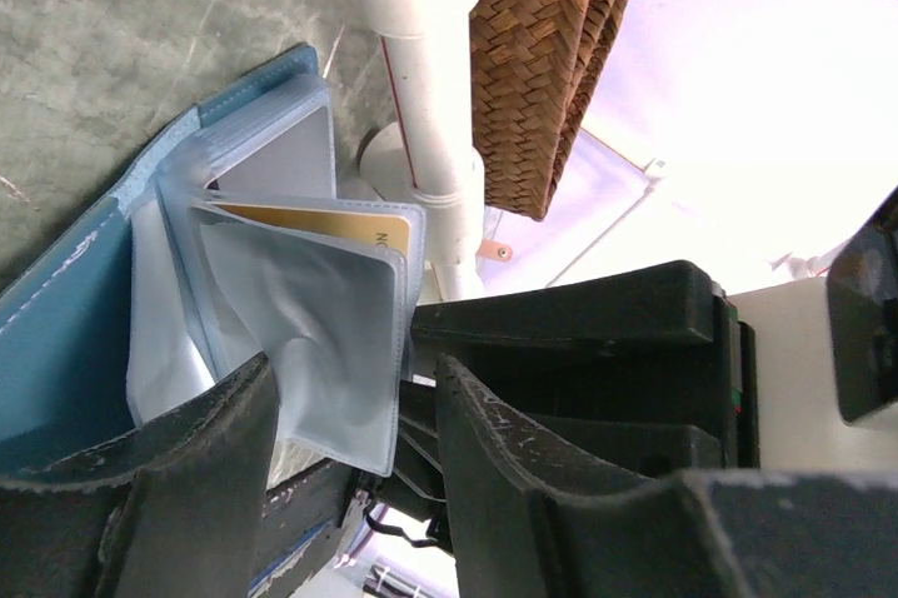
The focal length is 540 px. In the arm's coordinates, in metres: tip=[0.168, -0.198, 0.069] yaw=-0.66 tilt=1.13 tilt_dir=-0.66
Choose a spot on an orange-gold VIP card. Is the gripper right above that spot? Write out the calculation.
Orange-gold VIP card: pixel (368, 228)
Where the gripper would land: (357, 364)
Offset right in the image ≈ 0.015 m
Offset up in the image ≈ 0.037 m
Image right, in the arm's axes = (cos(yaw), sin(yaw)) = (cos(-0.66), sin(-0.66)) = (0.790, -0.613)
Image up, in the arm's axes = (-sin(yaw), cos(yaw)) = (0.613, 0.790)
Move = offset right × image right + offset up × image up = 0.015 × (0.790, -0.613) + 0.037 × (0.613, 0.790) = (0.035, 0.020) m
Goal = tip + move = (0.168, -0.198) + (0.035, 0.020) = (0.203, -0.178) m
Length of the move = √(0.035² + 0.020²) = 0.040 m
Lined up (within 0.02 m)? 0.040 ≥ 0.02, so no
